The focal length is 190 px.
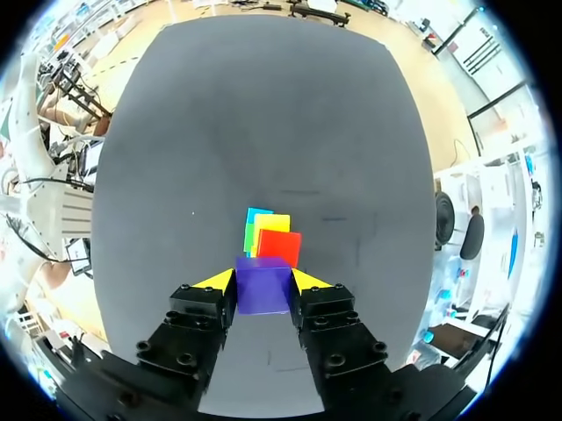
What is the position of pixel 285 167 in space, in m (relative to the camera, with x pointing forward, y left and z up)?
(0.256, -0.024, 0.051)

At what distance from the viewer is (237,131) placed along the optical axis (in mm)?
257

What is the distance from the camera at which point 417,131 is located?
0.926 feet

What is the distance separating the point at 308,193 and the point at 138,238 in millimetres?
265

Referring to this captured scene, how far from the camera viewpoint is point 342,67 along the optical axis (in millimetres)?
287

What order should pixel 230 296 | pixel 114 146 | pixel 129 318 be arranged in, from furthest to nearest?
pixel 114 146, pixel 129 318, pixel 230 296

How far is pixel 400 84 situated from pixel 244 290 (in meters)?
0.522

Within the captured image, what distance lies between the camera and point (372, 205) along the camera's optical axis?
0.849ft

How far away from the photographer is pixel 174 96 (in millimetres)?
258

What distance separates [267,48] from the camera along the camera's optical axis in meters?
0.282

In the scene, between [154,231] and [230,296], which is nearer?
[230,296]

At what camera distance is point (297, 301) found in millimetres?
83

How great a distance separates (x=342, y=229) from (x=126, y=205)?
336mm

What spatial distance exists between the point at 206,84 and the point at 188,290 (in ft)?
1.057

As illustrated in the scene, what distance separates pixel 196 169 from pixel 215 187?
40 mm

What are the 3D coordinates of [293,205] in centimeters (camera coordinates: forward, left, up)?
(25.1, -3.4, -0.2)

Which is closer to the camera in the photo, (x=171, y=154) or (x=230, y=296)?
(x=230, y=296)

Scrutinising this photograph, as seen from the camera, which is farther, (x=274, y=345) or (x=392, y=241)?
(x=392, y=241)

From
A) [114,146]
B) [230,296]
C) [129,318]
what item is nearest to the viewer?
[230,296]

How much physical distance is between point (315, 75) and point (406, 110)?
218 millimetres

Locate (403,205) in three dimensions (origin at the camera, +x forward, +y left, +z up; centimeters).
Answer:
(26.3, -23.5, -0.2)

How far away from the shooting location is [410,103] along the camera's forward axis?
29.0 cm

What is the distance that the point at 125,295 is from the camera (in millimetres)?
217
